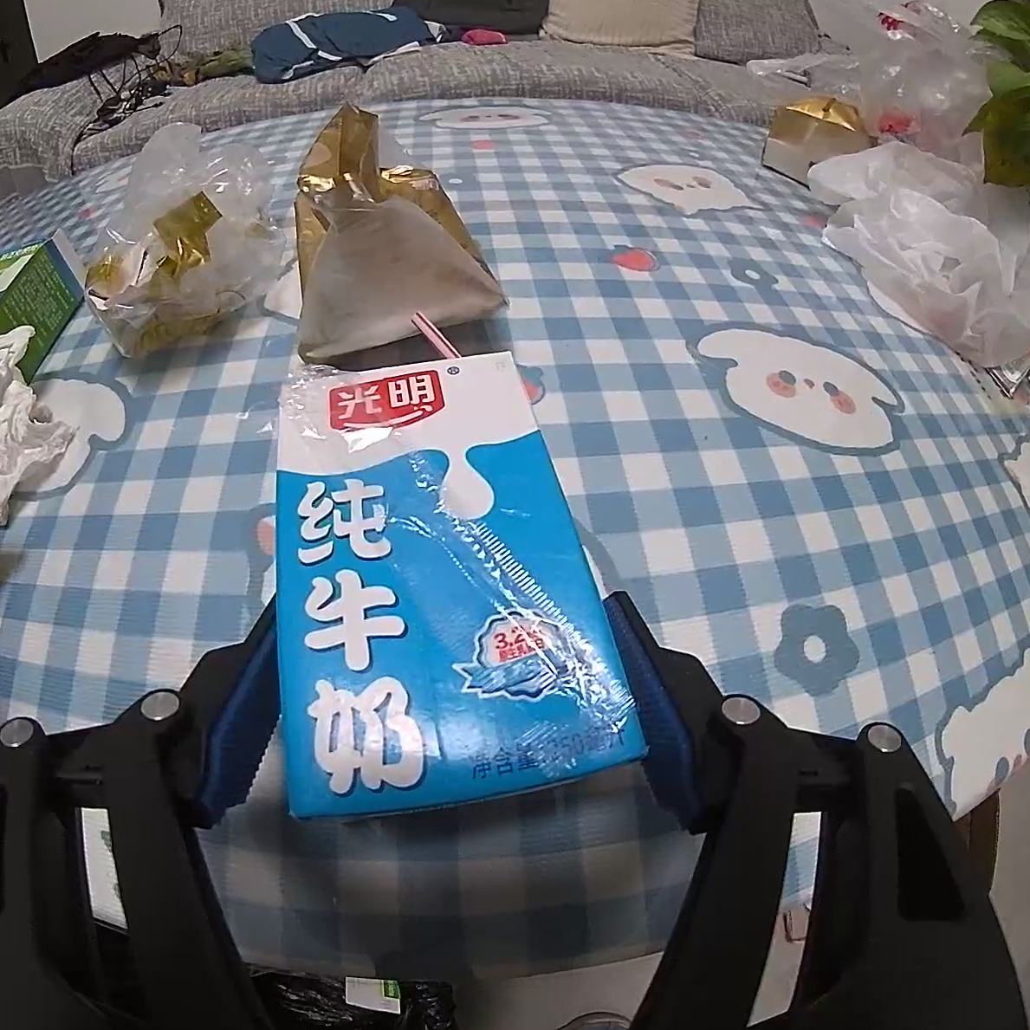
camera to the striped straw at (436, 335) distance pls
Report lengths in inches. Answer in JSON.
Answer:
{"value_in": 7.1}
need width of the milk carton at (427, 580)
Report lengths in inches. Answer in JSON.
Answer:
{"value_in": 2.4}
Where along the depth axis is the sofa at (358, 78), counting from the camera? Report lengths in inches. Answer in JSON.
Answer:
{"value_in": 31.5}
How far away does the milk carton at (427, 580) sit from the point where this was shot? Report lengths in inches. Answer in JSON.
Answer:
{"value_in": 4.0}
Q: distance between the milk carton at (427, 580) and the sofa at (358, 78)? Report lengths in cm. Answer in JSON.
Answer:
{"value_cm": 104.4}
